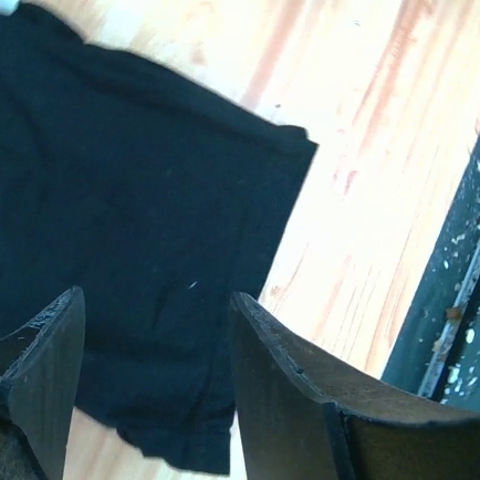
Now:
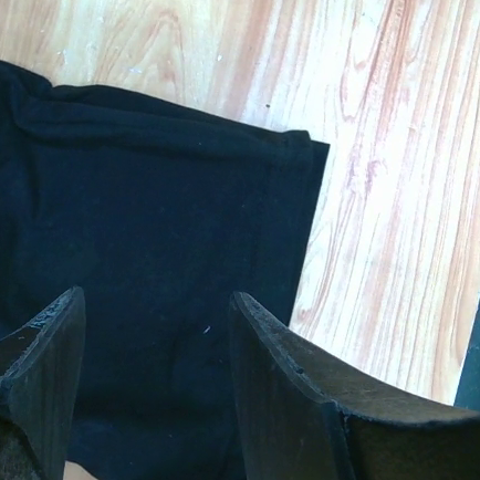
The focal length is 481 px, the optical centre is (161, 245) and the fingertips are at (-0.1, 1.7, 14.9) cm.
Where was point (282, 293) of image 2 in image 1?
[260, 262]
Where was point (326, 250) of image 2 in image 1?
[303, 234]
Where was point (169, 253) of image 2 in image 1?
[171, 213]
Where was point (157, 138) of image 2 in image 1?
[181, 113]
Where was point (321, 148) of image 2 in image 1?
[312, 146]
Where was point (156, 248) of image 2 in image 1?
[160, 206]
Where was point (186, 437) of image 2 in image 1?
[165, 376]
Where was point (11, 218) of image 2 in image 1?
[28, 154]
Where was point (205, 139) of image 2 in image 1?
[222, 122]
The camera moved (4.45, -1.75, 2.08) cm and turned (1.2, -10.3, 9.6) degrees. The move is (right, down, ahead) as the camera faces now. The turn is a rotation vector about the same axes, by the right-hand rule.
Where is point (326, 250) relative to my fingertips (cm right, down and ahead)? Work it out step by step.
In image 1: (303, 234)
Lens distortion: small
Without the rotation = (303, 234) rotated by (-1.2, 10.3, -9.6) degrees = (399, 211)
Shift in x = 399 - 326 = 73 px
Pixels from centre = 399 - 161 = 238 px
Depth = (focal length * move right - pixels from centre * move ahead) / shift = (481 * 4.45 - 238 * 2.08) / 73 = (2140.45 - 495.04) / 73 = 1645.41 / 73 = 22.5 cm
Right of the camera = (x - centre x) * depth / focal length = (326 - 161) * 22.5 / 481 = 7.7 cm
Down from the camera = (y - centre y) * depth / focal length = (250 - 245) * 22.5 / 481 = 0.2 cm
From the fingertips = (right, down, depth) - fingertips = (7.7, 0.2, 22.5) - (-0.1, 1.7, 14.9) = (7.8, -1.5, 7.6) cm
Between the fingers? no
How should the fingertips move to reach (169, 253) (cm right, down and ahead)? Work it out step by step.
In image 1: (171, 213)
Lens distortion: small
Without the rotation = (171, 213) rotated by (-1.2, 10.3, -9.6) degrees = (254, 214)
Shift in x = 254 - 169 = 85 px
Pixels from centre = 254 - 161 = 93 px
Depth = (focal length * move right - pixels from centre * move ahead) / shift = (481 * 4.45 - 93 * 2.08) / 85 = (2140.45 - 193.44) / 85 = 1947.01 / 85 = 22.9 cm
Right of the camera = (x - centre x) * depth / focal length = (169 - 161) * 22.9 / 481 = 0.4 cm
Down from the camera = (y - centre y) * depth / focal length = (253 - 245) * 22.9 / 481 = 0.4 cm
From the fingertips = (right, down, depth) - fingertips = (0.4, 0.4, 22.9) - (-0.1, 1.7, 14.9) = (0.5, -1.3, 8.0) cm
Between the fingers? no
